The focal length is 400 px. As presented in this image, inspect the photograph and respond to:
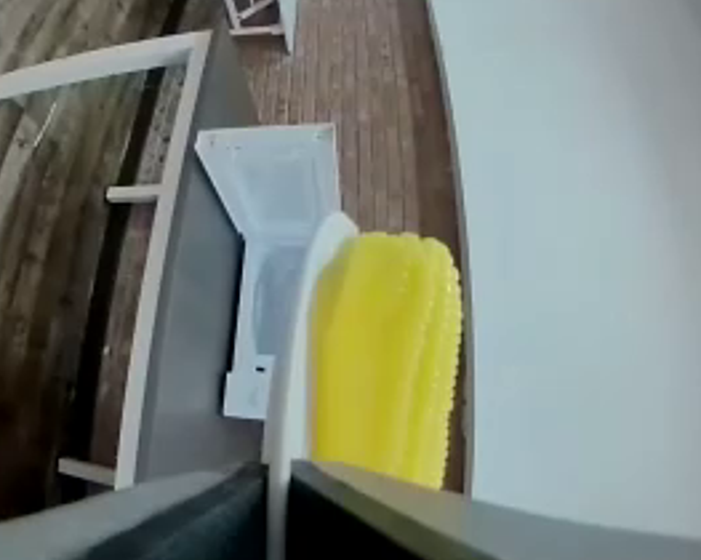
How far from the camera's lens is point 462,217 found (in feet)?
4.61

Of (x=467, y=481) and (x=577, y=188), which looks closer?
(x=467, y=481)

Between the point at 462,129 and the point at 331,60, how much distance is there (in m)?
0.74

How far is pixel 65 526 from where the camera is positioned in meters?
0.06

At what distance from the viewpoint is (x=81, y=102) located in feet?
4.12

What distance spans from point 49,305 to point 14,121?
0.64 meters

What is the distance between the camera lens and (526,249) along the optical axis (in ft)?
4.42

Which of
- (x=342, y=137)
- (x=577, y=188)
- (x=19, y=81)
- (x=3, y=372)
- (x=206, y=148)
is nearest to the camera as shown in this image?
(x=206, y=148)

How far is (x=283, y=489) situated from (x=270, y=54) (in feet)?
6.81

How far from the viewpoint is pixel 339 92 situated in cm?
170.8

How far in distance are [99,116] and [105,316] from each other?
83.5 cm

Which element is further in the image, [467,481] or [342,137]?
[342,137]

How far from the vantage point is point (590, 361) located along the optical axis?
1236 millimetres

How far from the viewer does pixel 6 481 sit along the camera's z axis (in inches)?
35.78

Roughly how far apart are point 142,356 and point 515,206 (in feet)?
4.21

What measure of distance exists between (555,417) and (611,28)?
184.5 centimetres

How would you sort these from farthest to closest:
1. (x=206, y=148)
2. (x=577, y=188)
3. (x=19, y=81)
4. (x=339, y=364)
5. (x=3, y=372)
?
(x=577, y=188) > (x=3, y=372) > (x=19, y=81) > (x=206, y=148) > (x=339, y=364)

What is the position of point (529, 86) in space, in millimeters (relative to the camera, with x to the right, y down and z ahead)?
(760, -792, 1554)

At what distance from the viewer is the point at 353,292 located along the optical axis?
140mm

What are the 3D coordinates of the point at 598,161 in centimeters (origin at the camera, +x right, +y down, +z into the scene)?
(97.0, -45.0, 144.9)

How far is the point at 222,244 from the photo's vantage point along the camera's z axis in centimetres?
84.0

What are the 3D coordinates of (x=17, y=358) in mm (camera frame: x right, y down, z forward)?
(-1043, 258, 997)

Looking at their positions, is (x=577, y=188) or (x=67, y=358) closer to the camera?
(x=67, y=358)
